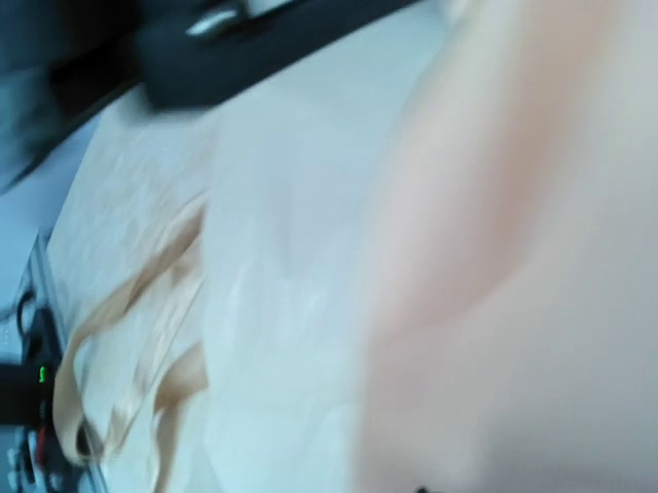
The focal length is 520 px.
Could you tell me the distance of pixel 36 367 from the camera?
16.06 inches

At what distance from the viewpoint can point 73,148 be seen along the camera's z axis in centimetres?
52.2

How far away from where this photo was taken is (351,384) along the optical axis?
20.1 cm

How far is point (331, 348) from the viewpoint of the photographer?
0.21m

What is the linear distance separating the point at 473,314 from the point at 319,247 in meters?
0.08

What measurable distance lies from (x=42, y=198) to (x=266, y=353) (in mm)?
429

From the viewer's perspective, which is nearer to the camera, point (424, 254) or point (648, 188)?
point (648, 188)

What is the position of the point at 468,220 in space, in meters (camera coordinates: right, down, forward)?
(0.050, -0.009, 0.178)

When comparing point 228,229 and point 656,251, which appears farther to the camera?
point 228,229

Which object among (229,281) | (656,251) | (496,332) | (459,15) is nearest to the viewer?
(656,251)

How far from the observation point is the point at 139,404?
1.039ft

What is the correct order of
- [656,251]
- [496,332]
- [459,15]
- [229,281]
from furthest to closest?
[229,281] > [459,15] > [496,332] > [656,251]

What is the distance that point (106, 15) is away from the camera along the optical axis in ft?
0.30

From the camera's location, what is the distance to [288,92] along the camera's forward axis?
0.892 ft

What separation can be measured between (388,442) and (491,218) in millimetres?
87

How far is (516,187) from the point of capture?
167mm

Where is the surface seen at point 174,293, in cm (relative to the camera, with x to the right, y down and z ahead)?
(-9.1, 2.8, 31.2)

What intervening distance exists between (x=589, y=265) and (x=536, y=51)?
3.09 inches

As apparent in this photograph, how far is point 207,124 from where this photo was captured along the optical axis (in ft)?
1.08

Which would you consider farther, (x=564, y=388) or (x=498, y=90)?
(x=498, y=90)

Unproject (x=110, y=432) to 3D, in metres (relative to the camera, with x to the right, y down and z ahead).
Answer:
(-0.149, 0.130, 0.338)

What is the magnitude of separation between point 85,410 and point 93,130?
0.29 meters

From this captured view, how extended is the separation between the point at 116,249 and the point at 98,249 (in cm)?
4.2
